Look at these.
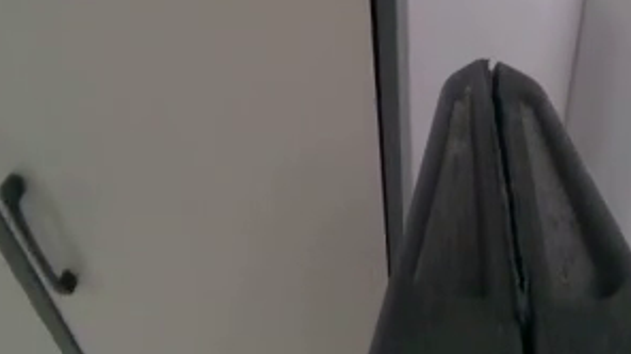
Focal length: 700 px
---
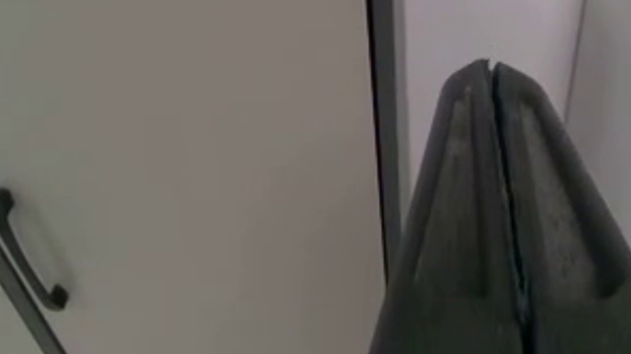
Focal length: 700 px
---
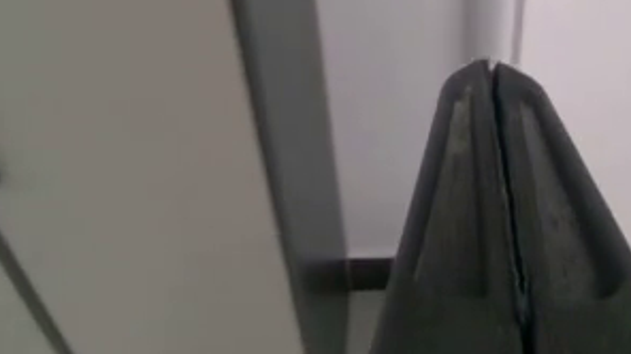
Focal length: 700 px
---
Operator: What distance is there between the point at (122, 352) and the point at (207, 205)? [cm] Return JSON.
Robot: {"answer_cm": 22.6}
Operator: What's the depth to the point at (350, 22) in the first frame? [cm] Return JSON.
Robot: {"answer_cm": 32.6}
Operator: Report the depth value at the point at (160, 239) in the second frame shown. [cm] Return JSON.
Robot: {"answer_cm": 43.0}
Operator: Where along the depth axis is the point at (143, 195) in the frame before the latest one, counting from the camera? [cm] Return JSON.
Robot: {"answer_cm": 40.3}
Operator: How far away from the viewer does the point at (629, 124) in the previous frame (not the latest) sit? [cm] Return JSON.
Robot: {"answer_cm": 44.7}
